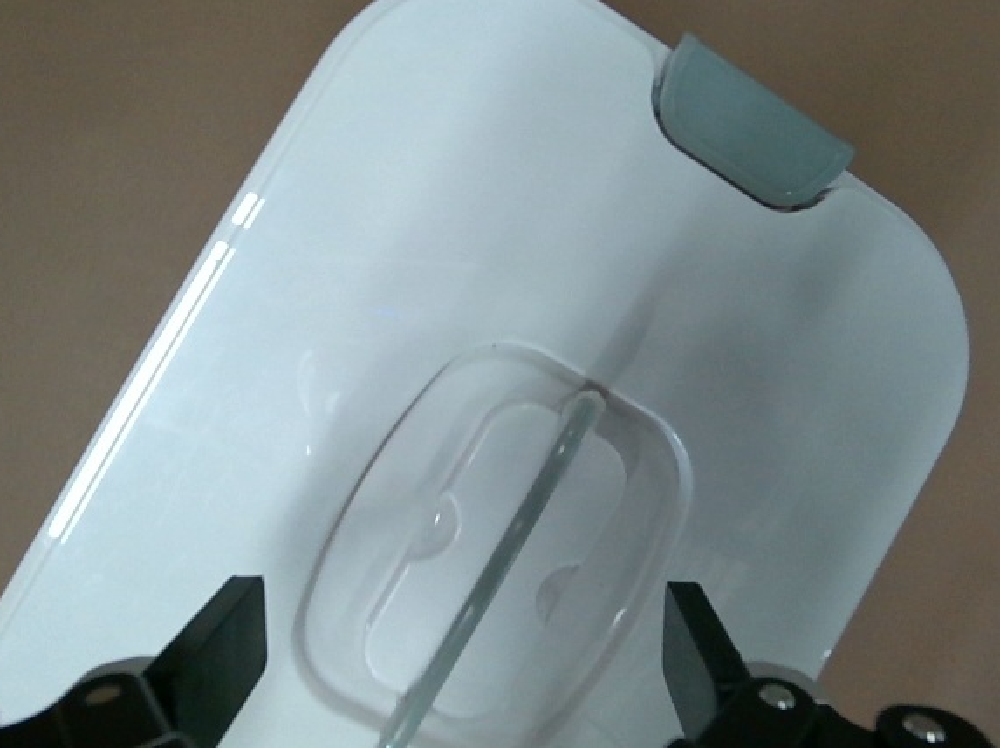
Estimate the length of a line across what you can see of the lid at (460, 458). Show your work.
Physical size ≈ 23.9 cm
Opposite edges: (178, 294), (822, 669)
Apparent size = √((822 − 178)² + (669 − 294)²) = 745 px
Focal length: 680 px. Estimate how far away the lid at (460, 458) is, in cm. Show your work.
Depth = focal length × physical size / apparent size = 680 × 23.9 / 745 = 21.8 cm
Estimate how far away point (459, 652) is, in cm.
21.5
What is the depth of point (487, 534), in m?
0.214
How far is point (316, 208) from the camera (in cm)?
19.0
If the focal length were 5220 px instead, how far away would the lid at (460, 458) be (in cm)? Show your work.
Depth = focal length × physical size / apparent size = 5220 × 23.9 / 745 = 167.5 cm
